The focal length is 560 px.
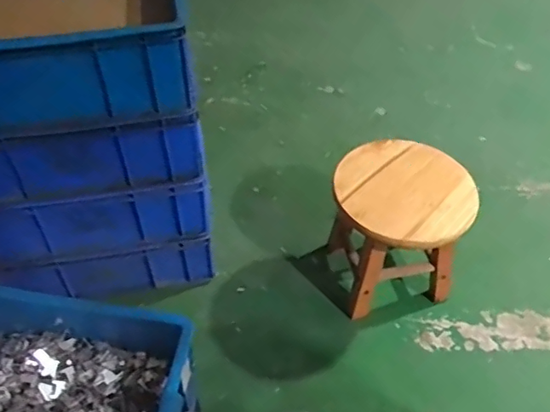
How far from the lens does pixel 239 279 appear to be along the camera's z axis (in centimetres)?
112.4

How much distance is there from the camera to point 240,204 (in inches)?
50.15

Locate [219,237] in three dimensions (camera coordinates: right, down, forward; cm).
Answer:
(-12.6, 7.2, 127.1)

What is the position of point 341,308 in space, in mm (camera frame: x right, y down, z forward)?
(131, 200, 1100)

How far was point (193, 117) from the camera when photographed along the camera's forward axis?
0.826m

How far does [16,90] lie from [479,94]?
3.776 ft

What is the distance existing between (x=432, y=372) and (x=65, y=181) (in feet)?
2.321

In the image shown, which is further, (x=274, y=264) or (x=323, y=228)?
(x=323, y=228)

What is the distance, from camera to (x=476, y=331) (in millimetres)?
1055

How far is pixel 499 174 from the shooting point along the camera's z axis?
4.486ft

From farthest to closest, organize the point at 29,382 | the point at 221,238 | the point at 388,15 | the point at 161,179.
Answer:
the point at 388,15 > the point at 221,238 > the point at 161,179 > the point at 29,382

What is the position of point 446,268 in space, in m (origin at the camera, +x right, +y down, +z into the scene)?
(0.319, 0.116, 1.046)

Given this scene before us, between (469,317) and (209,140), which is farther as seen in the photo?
(209,140)

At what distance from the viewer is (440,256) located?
1031mm

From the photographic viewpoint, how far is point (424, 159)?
1016 mm

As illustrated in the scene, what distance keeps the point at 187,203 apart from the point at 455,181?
1.518ft

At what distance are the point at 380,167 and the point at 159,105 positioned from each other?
423mm

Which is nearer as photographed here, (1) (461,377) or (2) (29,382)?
(2) (29,382)

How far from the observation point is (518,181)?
4.480 feet

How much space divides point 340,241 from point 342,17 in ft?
2.703

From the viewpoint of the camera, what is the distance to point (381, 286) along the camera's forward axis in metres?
1.103

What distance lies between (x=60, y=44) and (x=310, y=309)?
65.1 centimetres

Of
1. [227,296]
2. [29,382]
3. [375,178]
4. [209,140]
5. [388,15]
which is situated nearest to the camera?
[29,382]
